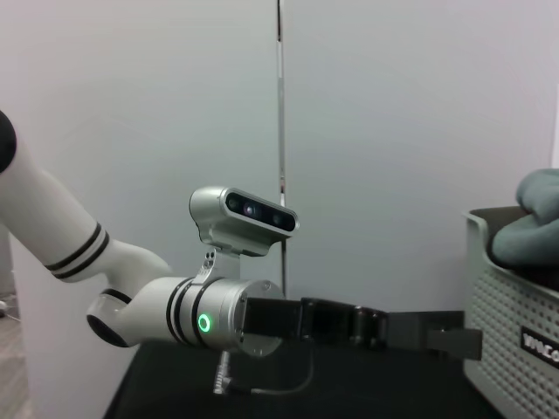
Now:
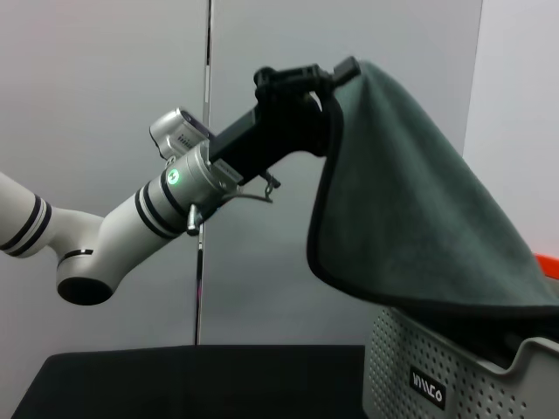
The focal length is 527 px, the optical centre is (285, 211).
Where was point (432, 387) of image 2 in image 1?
[548, 347]
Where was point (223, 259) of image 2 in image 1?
[307, 230]
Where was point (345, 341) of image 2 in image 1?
[438, 308]
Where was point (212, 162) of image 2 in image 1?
moved
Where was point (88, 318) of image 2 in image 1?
hidden
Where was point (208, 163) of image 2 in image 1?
moved
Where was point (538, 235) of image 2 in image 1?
out of view
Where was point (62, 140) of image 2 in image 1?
[145, 123]
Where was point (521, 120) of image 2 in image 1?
out of view
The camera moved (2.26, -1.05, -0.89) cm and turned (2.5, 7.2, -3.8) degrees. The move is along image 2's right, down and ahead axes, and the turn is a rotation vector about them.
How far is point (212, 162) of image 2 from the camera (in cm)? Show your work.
Match in image 1: it moved, so can't triangulate
Depth by eye ≈ 44.5 cm
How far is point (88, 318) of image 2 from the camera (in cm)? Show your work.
Match in image 1: hidden, so can't triangulate
Depth by eye ≈ 73.7 cm
